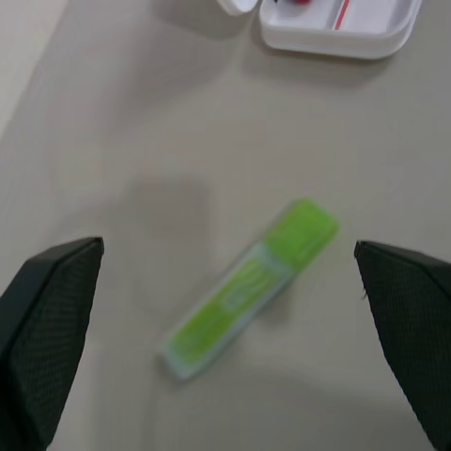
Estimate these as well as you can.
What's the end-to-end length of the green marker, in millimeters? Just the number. 114
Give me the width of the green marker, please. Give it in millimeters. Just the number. 26
